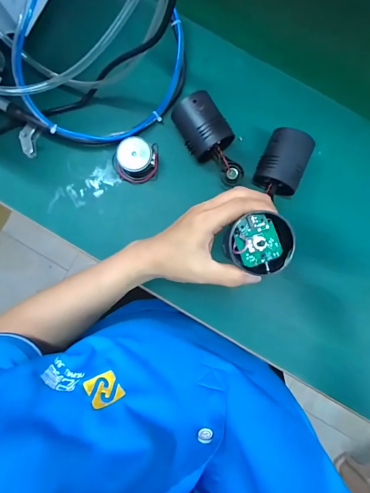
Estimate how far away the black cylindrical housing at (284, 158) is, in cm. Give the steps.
Endpoints: (298, 129), (270, 195)
Actual span ~ 9.2 cm
Apparent span = sqrt((298 - 270)**2 + (195 - 129)**2) = 72 px
Focal length ~ 320 px
Distance from the camera = focal length * actual span / apparent span = 320 * 9.2 / 72 = 40.9 cm
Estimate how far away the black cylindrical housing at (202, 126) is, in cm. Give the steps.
Endpoints: (187, 95), (223, 150)
Actual span ~ 8.2 cm
Apparent span = sqrt((223 - 187)**2 + (150 - 95)**2) = 66 px
Distance from the camera = focal length * actual span / apparent span = 320 * 8.2 / 66 = 39.8 cm
